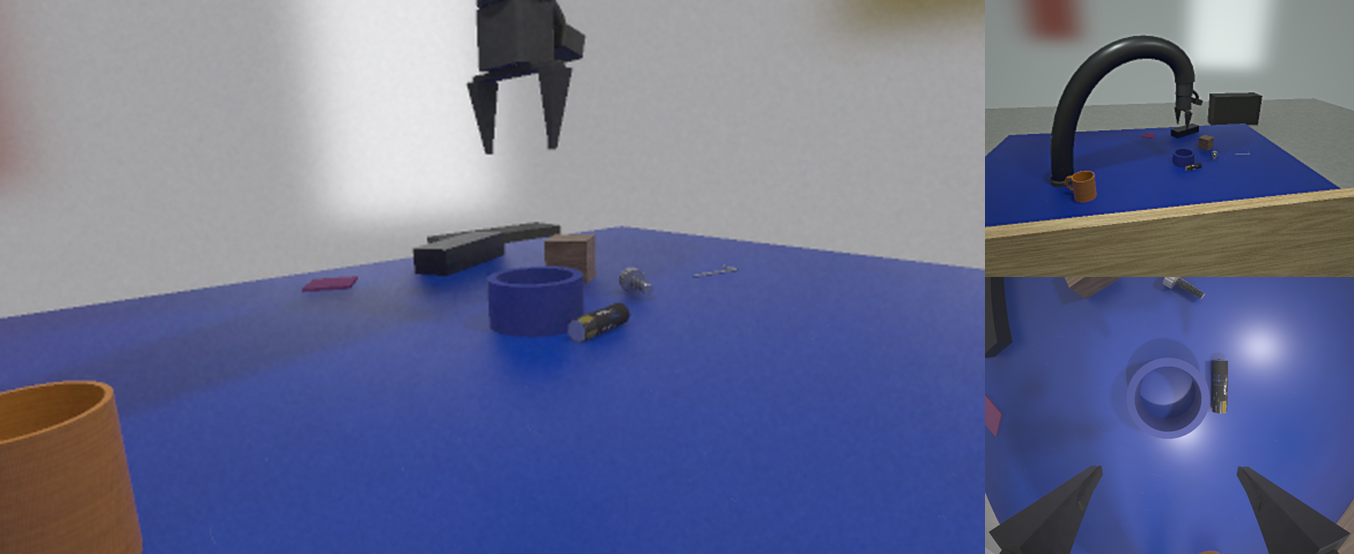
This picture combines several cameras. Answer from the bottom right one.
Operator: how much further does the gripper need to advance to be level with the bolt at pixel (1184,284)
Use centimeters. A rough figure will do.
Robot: 14 cm
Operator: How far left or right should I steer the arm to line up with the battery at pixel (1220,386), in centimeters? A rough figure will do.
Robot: right: 6 cm
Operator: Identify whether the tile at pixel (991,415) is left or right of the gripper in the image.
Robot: left
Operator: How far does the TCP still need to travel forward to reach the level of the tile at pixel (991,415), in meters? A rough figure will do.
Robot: 0.16 m
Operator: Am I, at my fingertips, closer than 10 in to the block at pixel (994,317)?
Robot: nope
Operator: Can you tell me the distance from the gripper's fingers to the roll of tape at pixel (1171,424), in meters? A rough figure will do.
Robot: 0.15 m
